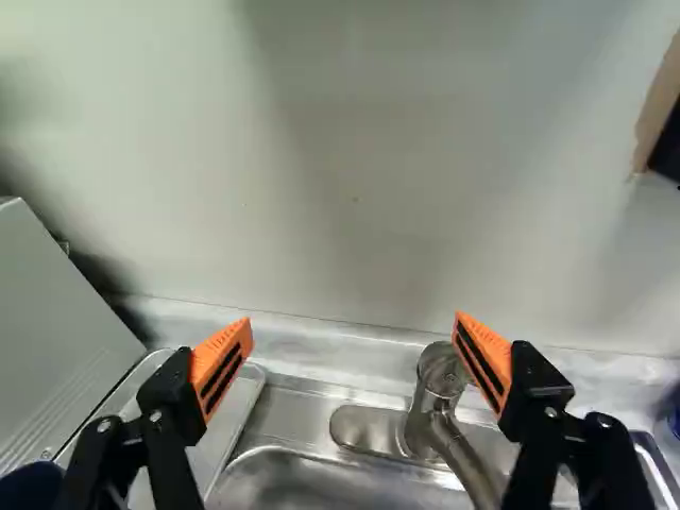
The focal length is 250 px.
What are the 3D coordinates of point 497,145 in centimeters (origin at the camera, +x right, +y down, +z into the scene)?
(12.7, -10.4, 21.7)

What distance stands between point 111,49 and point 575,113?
1.356 ft

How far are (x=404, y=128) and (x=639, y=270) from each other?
0.953 ft

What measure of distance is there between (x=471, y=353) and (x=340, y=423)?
290mm

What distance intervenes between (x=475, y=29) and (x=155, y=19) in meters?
0.26

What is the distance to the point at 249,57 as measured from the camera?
21.2 centimetres

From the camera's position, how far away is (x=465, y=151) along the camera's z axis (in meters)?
0.23

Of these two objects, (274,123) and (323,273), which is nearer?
(274,123)

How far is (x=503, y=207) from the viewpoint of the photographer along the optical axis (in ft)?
0.81

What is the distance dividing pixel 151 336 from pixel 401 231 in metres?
0.51

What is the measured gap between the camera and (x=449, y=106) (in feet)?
0.68

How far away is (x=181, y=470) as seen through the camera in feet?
0.28

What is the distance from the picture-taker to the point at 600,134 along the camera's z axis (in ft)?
0.65

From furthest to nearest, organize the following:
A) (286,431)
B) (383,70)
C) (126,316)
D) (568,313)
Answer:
1. (126,316)
2. (286,431)
3. (568,313)
4. (383,70)

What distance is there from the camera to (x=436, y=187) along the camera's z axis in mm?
248

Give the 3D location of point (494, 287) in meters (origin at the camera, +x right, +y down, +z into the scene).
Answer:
(0.175, 0.026, 0.306)

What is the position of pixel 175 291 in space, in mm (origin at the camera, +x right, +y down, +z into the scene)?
(-302, 45, 436)

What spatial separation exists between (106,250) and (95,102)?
9.48 inches

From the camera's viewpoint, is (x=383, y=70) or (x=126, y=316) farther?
(x=126, y=316)

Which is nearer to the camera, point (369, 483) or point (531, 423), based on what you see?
point (531, 423)

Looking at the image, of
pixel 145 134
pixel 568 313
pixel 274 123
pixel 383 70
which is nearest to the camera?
pixel 383 70

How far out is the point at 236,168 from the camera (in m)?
0.28

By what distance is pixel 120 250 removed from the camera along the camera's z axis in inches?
15.65
